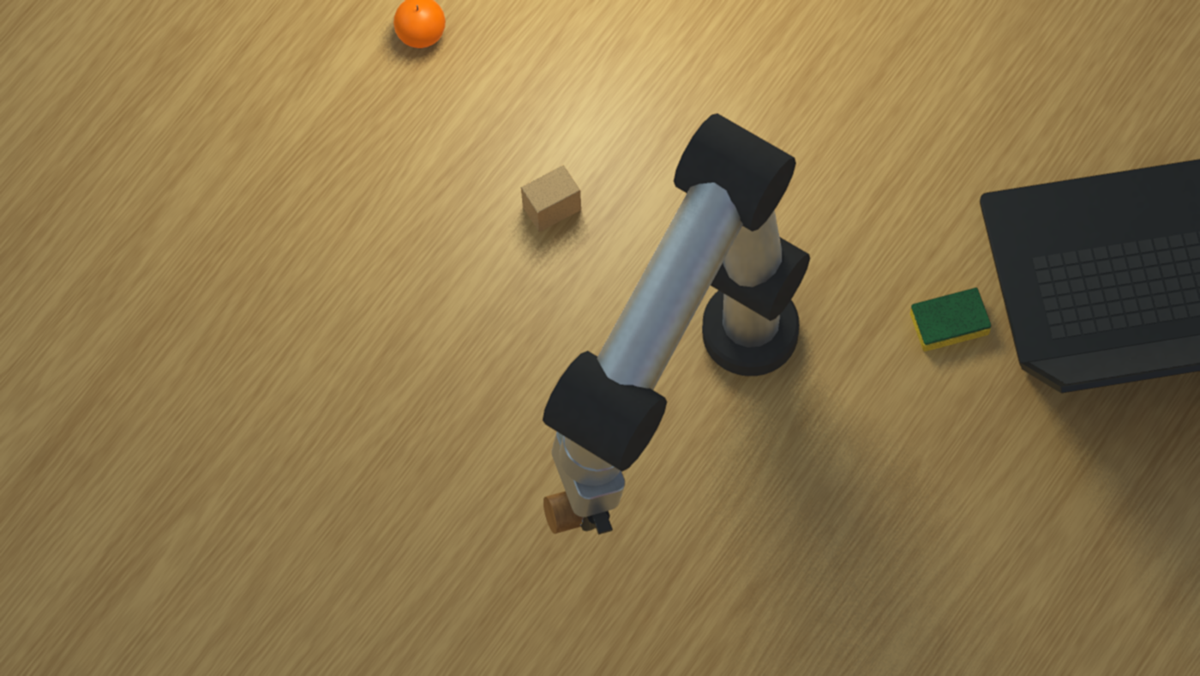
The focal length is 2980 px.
The camera sees the laptop at 1101,274 at a depth of twelve feet.
The picture puts point 1089,325 at a depth of twelve feet.
The distance from the camera to the box at 551,198 is twelve feet.
Looking through the camera, the sponge at 950,319 is about twelve feet away.
Judging by eye, point 913,372 is twelve feet from the camera.
The scene depth at point 495,659 is eleven feet.
